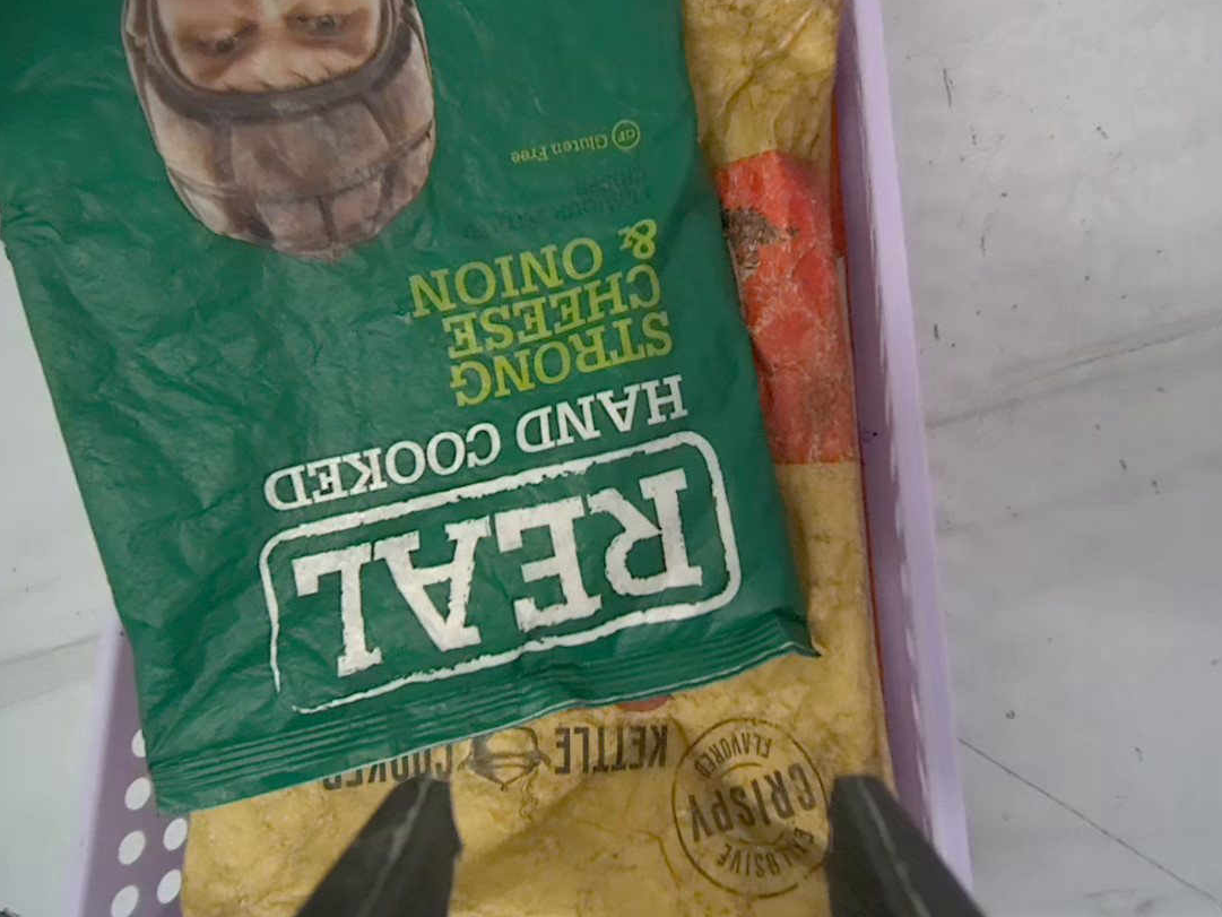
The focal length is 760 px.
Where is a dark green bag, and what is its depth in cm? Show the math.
Pixel: (309, 9)
Opposite edges: (21, 296), (694, 130)
Apparent size = sqrt((694 - 21)**2 + (296 - 130)**2) = 693 px
Actual size ~ 17.9 cm
Distance = focal length * actual size / apparent size = 760 * 17.9 / 693 = 19.6 cm
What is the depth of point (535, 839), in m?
0.221
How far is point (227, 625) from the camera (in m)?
0.199
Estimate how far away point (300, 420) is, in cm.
19.9
